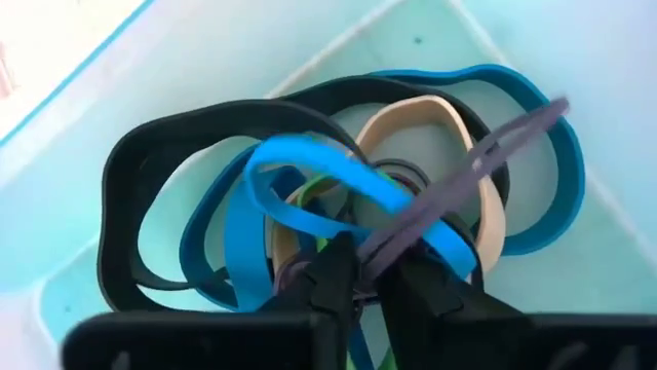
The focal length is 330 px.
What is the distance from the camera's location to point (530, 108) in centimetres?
11.4

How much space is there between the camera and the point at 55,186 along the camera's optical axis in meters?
0.160

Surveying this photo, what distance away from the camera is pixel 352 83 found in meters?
0.116

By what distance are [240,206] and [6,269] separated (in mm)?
153

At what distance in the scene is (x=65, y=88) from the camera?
0.157m

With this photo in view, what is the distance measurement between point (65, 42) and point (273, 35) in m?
0.104

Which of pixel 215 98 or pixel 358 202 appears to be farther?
pixel 215 98

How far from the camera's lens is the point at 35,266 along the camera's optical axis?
0.538 ft

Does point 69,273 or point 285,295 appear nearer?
point 285,295

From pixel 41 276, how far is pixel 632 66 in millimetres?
264

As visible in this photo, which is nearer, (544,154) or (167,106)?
(544,154)

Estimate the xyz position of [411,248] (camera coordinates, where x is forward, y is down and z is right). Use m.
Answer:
(0.090, 0.016, 0.021)

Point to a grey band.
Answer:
[462,170]

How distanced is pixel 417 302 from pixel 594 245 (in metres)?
0.088

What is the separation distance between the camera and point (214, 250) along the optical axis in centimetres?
14.0

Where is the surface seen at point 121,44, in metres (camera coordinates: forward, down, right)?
(0.150, -0.065, -0.095)

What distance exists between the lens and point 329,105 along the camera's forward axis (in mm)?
124

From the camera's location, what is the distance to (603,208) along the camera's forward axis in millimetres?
115
